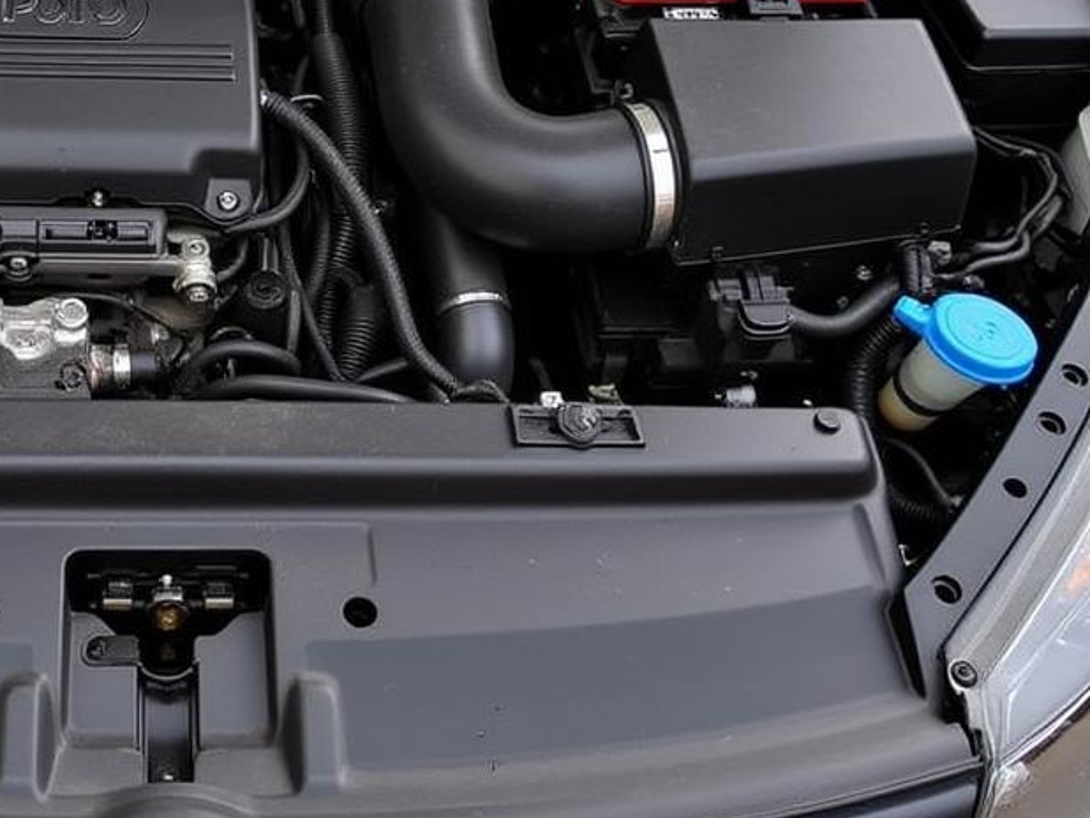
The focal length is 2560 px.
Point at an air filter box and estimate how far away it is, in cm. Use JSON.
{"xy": [805, 134], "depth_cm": 170.0}
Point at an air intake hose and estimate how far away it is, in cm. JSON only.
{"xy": [455, 34], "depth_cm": 177.6}
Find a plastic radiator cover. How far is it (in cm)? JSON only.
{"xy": [23, 706], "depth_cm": 149.5}
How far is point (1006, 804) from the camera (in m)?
1.517
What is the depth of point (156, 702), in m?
1.532
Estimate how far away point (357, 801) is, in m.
1.475
